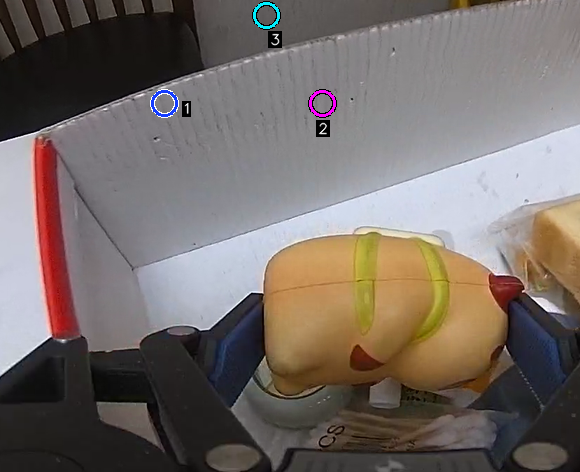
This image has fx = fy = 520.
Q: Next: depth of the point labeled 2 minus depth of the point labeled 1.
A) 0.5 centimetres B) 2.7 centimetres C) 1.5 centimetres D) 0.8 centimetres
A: B) 2.7 centimetres
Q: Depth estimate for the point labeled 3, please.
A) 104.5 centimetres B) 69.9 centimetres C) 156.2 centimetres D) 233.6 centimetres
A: A) 104.5 centimetres
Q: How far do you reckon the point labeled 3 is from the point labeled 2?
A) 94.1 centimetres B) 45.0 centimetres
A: A) 94.1 centimetres
